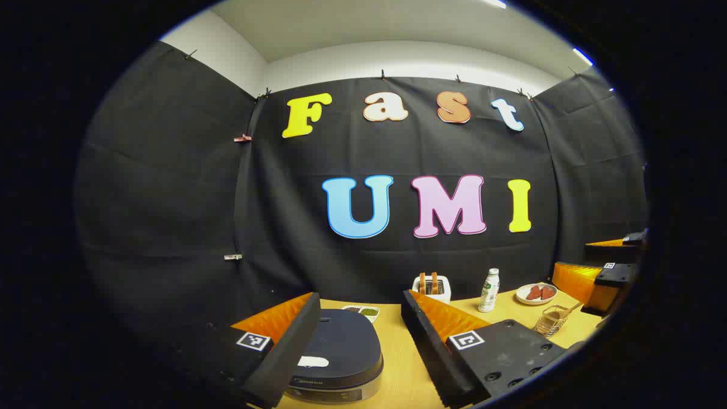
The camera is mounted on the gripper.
How far is pixel (351,301) from me, looking through this camera?
Answer:
85.0 centimetres.
Which is nearer in depth, pixel (450,252) or pixel (255,211)?
Answer:
Pixel (450,252).
How far is pixel (361,249) from me, looking through this camera?
Answer:
87.5 centimetres.
Find the depth of pixel (325,123).
Answer:
96.4 centimetres.
What's the range from the camera to pixel (454,258)?
Answer:
79.1 centimetres.
What's the distance to pixel (285,85) from the camera position?
Answer:
105.5 centimetres.
